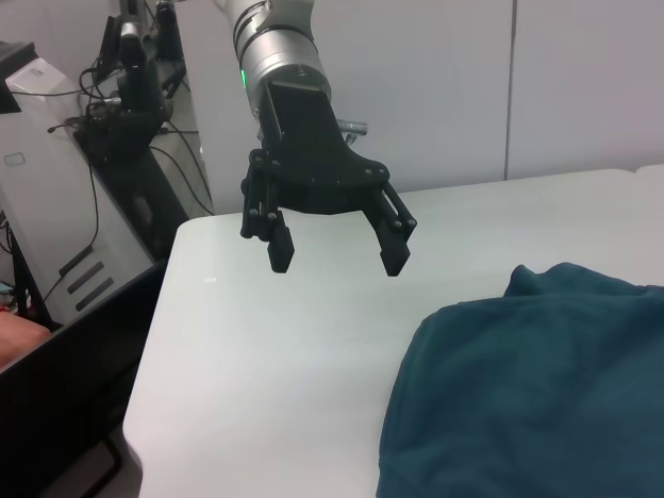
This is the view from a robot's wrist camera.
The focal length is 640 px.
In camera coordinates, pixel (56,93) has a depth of 170.6 cm.
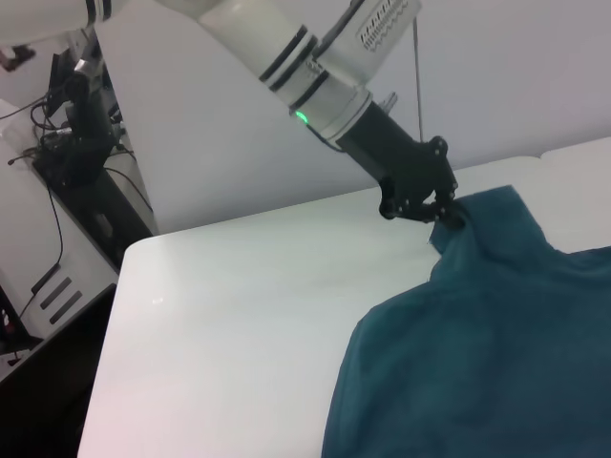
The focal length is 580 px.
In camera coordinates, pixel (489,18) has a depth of 74.6 cm.
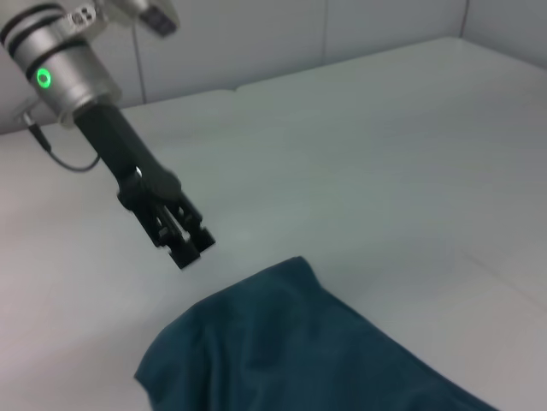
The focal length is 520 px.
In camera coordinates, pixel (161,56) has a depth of 86.6 cm.
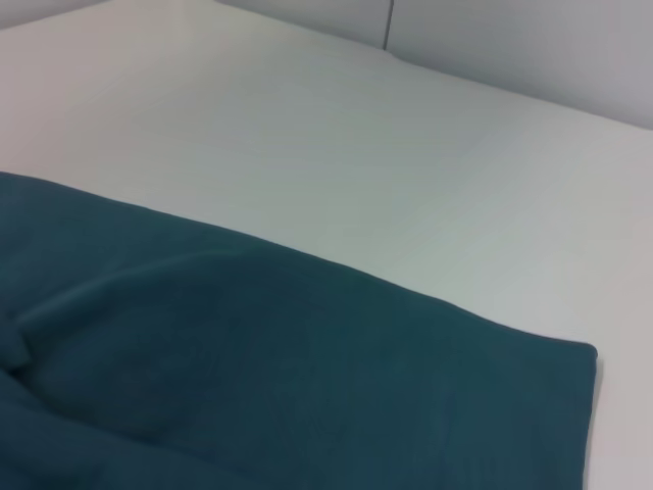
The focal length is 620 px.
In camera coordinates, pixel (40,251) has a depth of 43.4 cm.
